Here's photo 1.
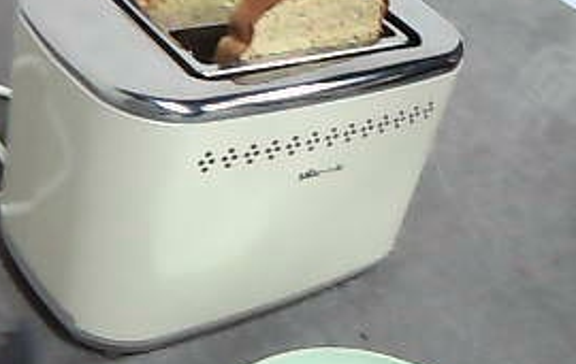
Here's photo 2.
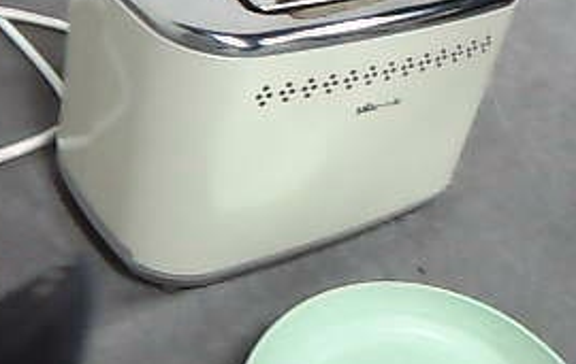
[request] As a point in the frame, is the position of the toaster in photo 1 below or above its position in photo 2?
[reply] Below.
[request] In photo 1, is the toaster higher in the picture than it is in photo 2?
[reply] No.
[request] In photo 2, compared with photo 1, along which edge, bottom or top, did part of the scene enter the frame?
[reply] Bottom.
